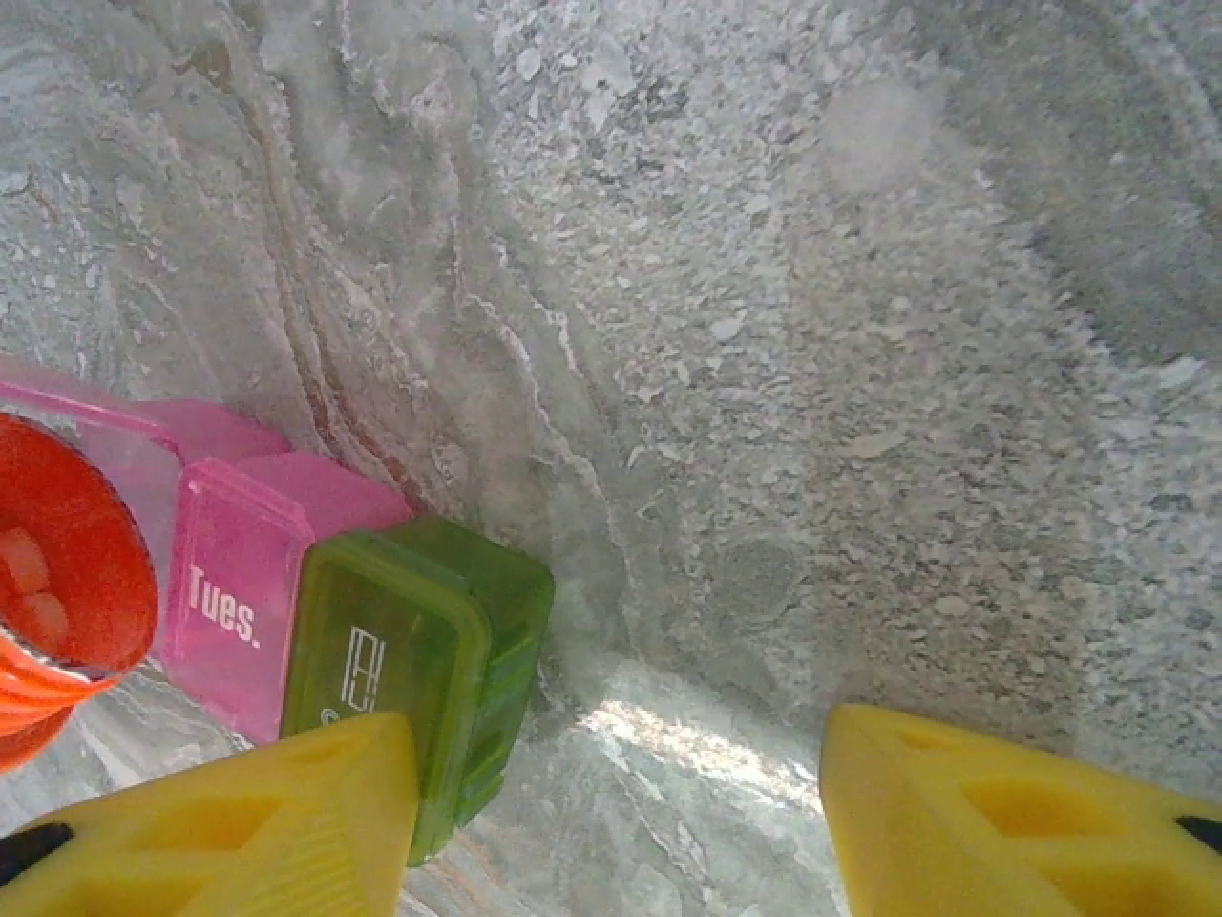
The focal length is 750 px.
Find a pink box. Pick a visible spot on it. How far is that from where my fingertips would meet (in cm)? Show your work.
Where the fingertips would meet: at (622, 741), depth: about 9.3 cm
Pink box: at (252, 514), depth: about 10.7 cm
Forward = object depth - fingertip depth = 10.7 - 9.3 = 1.4 cm
Right of the fingertips: about -5.3 cm
Down from the fingertips: about -2.7 cm
Distance = sqrt(forward^2 + right^2 + down^2) = sqrt(1.4^2 + (-5.3)^2 + (-2.7)^2) = 6.1 cm
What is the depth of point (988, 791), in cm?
7.1
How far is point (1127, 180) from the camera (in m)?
0.07
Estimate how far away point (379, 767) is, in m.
0.08
